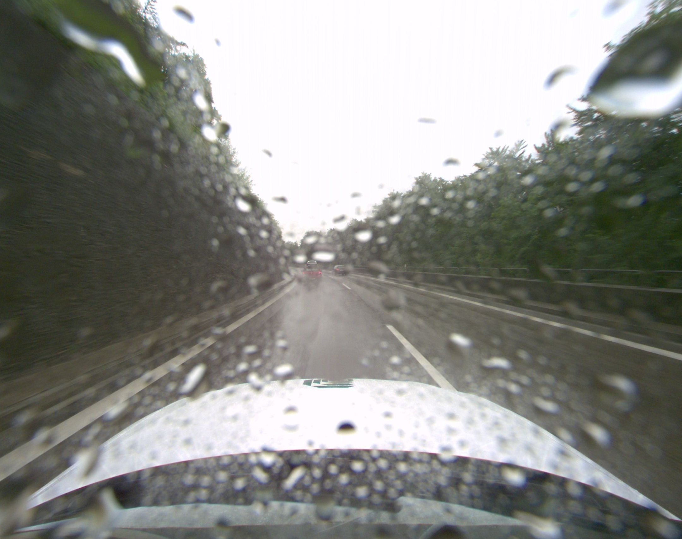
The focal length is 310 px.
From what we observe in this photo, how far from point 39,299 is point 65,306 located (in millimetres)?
393

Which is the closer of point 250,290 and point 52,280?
point 52,280

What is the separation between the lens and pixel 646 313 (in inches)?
290

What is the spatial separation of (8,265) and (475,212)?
36454 millimetres

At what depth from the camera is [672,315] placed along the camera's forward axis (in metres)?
6.78

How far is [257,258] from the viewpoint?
1909cm

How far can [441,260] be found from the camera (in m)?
37.1

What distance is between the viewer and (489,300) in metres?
12.3

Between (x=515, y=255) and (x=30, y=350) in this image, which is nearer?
(x=30, y=350)

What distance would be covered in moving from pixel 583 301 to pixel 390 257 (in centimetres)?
3834

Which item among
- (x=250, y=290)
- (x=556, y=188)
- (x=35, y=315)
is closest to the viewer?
(x=35, y=315)

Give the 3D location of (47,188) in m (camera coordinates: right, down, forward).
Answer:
(-4.99, -1.36, 4.90)

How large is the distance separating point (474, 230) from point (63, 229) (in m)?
32.1

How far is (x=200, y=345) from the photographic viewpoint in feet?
19.7

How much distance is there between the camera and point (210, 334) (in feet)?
22.1

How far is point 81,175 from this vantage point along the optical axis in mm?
5758

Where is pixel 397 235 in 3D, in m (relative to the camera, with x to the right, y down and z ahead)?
(9.11, -5.53, 50.28)

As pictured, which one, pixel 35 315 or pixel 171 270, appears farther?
pixel 171 270

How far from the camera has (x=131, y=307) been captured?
6091 millimetres

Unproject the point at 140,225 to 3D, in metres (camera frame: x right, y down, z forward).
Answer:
(-4.89, -1.06, 7.17)

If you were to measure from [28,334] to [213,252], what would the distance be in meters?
7.60

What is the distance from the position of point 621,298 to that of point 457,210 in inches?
1265

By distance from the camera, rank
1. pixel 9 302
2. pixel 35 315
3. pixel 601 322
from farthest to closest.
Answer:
pixel 601 322 > pixel 35 315 > pixel 9 302
